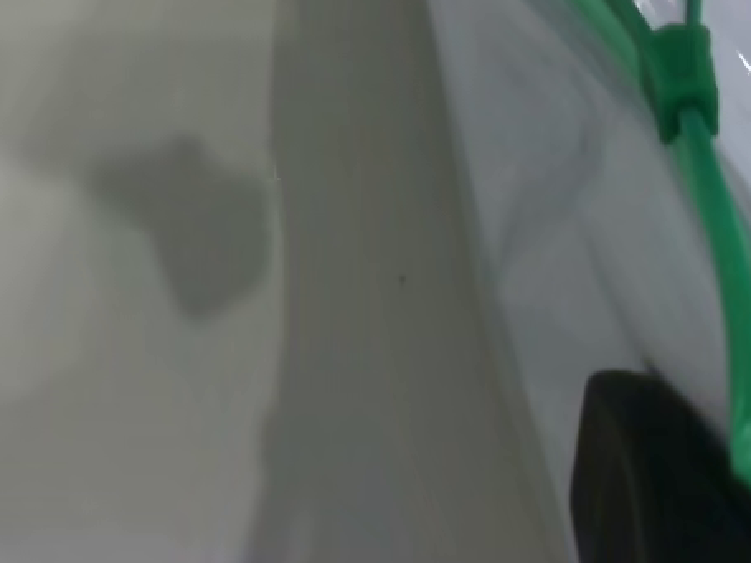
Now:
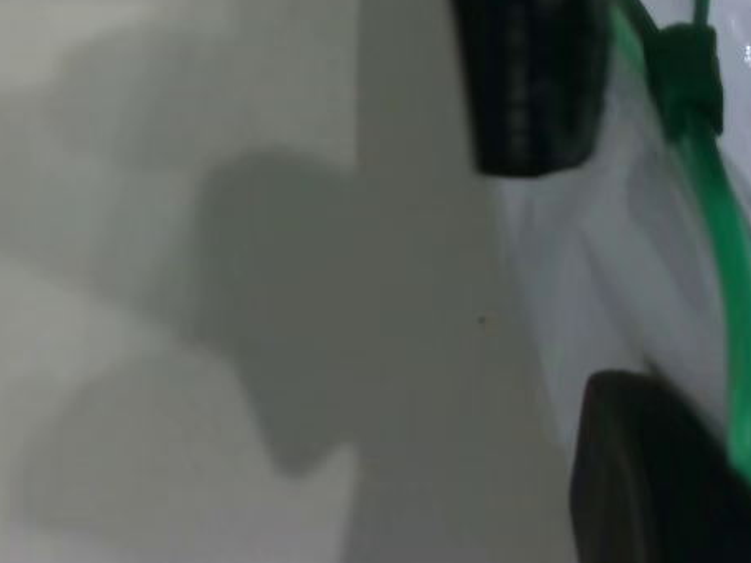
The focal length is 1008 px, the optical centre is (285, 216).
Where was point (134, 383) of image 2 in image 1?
[62, 295]
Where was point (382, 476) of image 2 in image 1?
[293, 409]
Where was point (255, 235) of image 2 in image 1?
[195, 172]
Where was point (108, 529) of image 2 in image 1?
[22, 428]
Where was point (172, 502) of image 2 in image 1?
[88, 410]
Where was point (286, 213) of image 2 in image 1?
[227, 156]
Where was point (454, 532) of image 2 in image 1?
[355, 467]
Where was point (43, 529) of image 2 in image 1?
out of view
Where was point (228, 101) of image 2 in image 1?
[182, 44]
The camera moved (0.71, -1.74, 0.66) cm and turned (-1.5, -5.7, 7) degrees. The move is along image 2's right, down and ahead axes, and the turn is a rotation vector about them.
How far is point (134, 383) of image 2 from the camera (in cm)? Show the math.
Same point in image 1: (62, 295)
Lens distortion: small
Without the rotation = (62, 295) rotated by (1.5, 5.7, -7) degrees = (175, 288)
Parallax in y = 288 - 383 = -95 px
Pixels from centre = 288 - 216 = 72 px
Depth = (focal length × move down - pixels from centre × move ahead) / parallax = (1008 × (-1.74) - 72 × 0.66) / (-95) = (-1753.92 - 47.52) / (-95) = -1801.44 / (-95) = 19.0 cm
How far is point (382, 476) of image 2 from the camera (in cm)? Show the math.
Same point in image 1: (293, 409)
Lens distortion: small
Without the rotation = (293, 409) rotated by (1.5, 5.7, -7) degrees = (415, 375)
Parallax in y = 375 - 476 = -101 px
Pixels from centre = 375 - 216 = 159 px
Depth = (focal length × move down - pixels from centre × move ahead) / parallax = (1008 × (-1.74) - 159 × 0.66) / (-101) = (-1753.92 - 104.94) / (-101) = -1858.86 / (-101) = 18.4 cm
